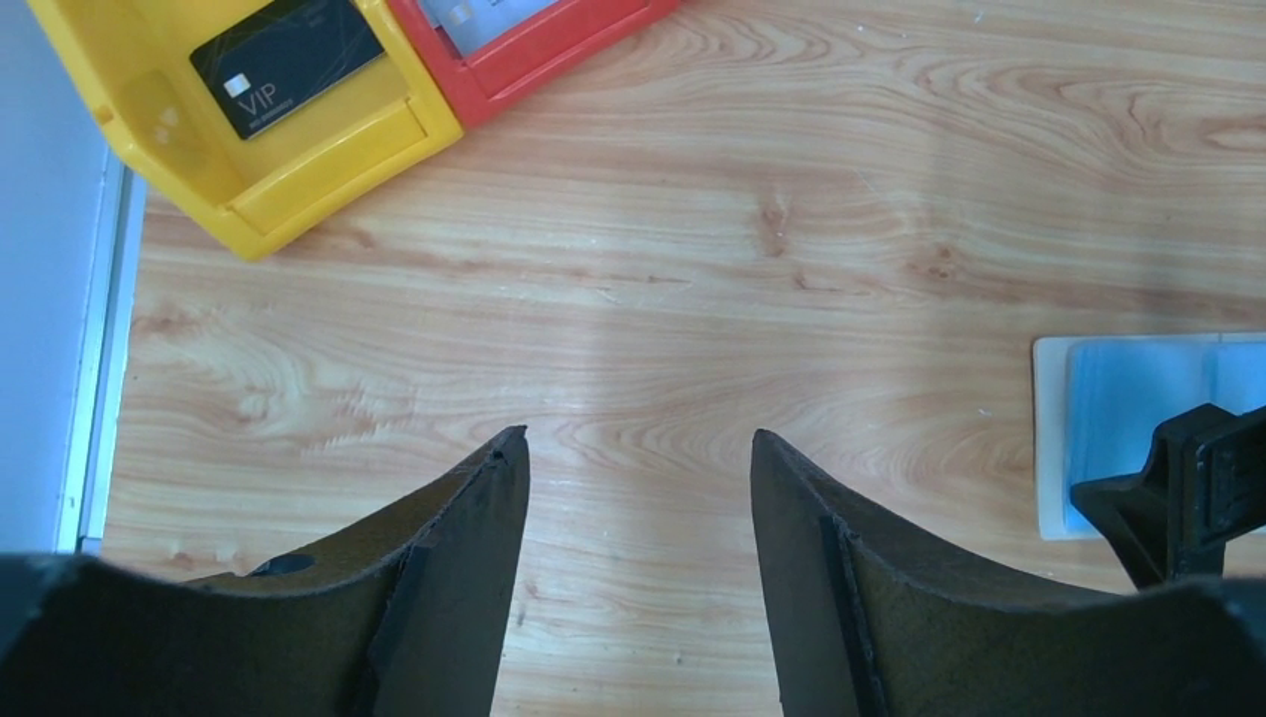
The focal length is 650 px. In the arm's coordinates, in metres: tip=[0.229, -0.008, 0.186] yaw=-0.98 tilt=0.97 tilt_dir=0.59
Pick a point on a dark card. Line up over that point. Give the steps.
Dark card: at (282, 56)
Going straight down, the gripper lands at: (638, 426)
Gap right in the image: about -0.184 m
Gap up in the image: about 0.186 m
Image right, in the arm's axes = (cos(yaw), sin(yaw)) = (cos(-0.98), sin(-0.98)) = (0.557, -0.830)
Image up, in the arm's axes = (-sin(yaw), cos(yaw)) = (0.830, 0.557)
Move = gap right * image right + gap up * image up = -0.184 * (0.557, -0.830) + 0.186 * (0.830, 0.557) = (0.052, 0.256) m
Goal = tip + move = (0.229, -0.008) + (0.052, 0.256) = (0.281, 0.248) m
Length of the move = sqrt(0.052^2 + 0.256^2) = 0.261 m
Lined up already (within 0.02 m)? 0.261 >= 0.02, so no
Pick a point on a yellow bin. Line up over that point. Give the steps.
Yellow bin: at (262, 185)
Going straight down, the gripper lands at: (638, 426)
Gap right in the image: about -0.168 m
Gap up in the image: about 0.104 m
Image right, in the arm's axes = (cos(yaw), sin(yaw)) = (cos(-0.98), sin(-0.98)) = (0.557, -0.830)
Image up, in the arm's axes = (-sin(yaw), cos(yaw)) = (0.830, 0.557)
Move = gap right * image right + gap up * image up = -0.168 * (0.557, -0.830) + 0.104 * (0.830, 0.557) = (-0.007, 0.197) m
Goal = tip + move = (0.229, -0.008) + (-0.007, 0.197) = (0.222, 0.189) m
Length of the move = sqrt((-0.007)^2 + 0.197^2) = 0.197 m
Lined up already (within 0.02 m)? 0.197 >= 0.02, so no
